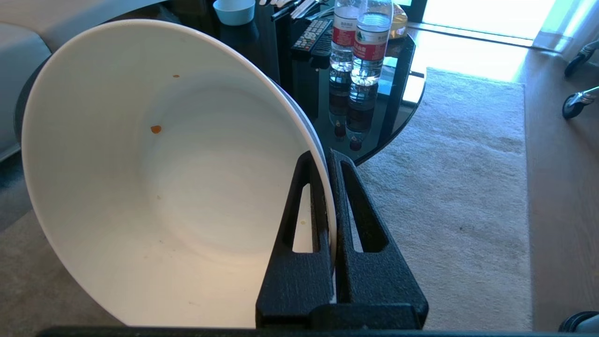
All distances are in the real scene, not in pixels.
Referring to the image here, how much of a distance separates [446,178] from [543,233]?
0.313m

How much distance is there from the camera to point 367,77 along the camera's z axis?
621 millimetres

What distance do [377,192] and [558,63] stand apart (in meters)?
1.317

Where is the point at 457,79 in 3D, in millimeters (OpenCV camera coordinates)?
(749, -435, 1426)

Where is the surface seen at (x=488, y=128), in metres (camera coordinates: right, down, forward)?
(0.755, -0.172, 1.198)

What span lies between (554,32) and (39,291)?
2.358 m

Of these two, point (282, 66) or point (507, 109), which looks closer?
point (282, 66)

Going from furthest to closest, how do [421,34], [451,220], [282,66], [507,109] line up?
[421,34], [507,109], [451,220], [282,66]

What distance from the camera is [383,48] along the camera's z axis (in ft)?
1.928

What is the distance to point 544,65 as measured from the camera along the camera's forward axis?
4.908 ft

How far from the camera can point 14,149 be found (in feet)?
3.252

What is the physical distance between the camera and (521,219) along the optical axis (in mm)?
930

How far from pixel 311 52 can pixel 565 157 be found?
105.2cm

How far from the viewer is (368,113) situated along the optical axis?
590mm

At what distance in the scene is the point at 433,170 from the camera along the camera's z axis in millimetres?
1065

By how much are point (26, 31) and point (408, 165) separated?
1.346 m

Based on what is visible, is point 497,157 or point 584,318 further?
point 497,157

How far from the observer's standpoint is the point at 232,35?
2.695 feet

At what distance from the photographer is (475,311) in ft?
2.477

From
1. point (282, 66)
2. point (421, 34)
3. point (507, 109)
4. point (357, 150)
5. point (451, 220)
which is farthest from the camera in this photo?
point (421, 34)

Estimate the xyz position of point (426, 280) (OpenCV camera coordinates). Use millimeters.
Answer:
(338, 293, 803)

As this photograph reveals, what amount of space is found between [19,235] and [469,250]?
4.438 feet
